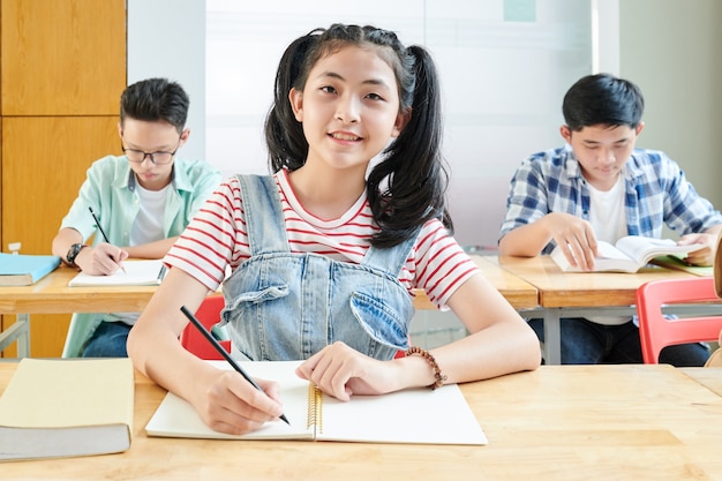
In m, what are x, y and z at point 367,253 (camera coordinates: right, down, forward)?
(0.01, 0.02, 1.44)

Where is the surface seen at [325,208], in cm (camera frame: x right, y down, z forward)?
(-6, -6, 152)

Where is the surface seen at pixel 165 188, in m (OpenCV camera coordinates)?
(-0.69, -0.18, 2.97)

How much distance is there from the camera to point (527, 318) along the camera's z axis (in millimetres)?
2549

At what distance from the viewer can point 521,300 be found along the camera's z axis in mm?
2113

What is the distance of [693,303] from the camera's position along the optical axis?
2275mm

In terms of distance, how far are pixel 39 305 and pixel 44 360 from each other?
1012 mm

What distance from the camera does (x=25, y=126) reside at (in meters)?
3.97

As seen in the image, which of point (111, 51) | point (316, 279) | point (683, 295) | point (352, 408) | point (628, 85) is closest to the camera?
point (352, 408)

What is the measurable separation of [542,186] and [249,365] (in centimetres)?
187

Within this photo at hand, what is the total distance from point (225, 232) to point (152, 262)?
3.89 feet

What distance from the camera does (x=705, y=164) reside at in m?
4.26

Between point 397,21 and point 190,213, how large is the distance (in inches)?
71.8

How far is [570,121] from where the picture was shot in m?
2.77

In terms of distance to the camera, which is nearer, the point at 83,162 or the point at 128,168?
the point at 128,168

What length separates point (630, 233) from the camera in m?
2.84

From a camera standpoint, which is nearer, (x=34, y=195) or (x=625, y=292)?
(x=625, y=292)

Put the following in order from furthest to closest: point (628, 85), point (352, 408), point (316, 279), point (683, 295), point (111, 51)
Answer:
point (111, 51) → point (628, 85) → point (683, 295) → point (316, 279) → point (352, 408)

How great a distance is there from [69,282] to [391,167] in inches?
42.8

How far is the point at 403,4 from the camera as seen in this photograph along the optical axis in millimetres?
4211

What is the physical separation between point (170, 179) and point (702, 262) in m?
1.79

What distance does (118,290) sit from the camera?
214 centimetres

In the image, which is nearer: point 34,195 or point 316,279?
point 316,279
